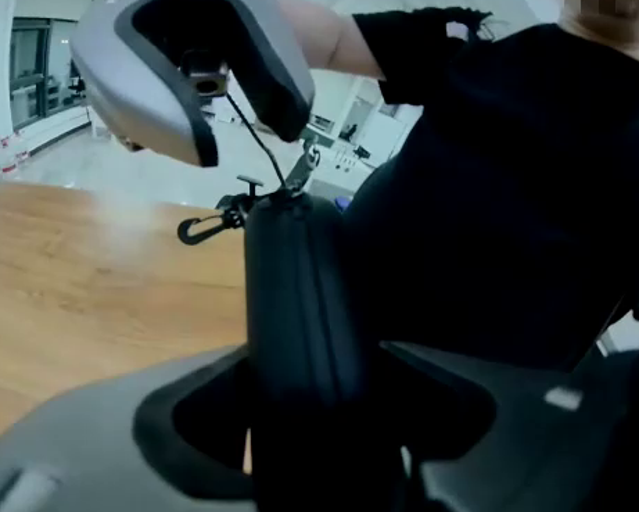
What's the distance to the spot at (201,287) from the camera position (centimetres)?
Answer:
35.3 cm
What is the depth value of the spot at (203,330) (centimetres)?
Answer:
30.4 cm
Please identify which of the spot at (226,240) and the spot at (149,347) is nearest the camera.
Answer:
the spot at (149,347)
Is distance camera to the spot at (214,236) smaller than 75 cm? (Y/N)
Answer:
Y
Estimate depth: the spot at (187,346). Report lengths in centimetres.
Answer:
27.7 cm
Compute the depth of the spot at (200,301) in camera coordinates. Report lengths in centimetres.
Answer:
33.4 cm
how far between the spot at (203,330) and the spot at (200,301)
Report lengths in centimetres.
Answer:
5.5 cm
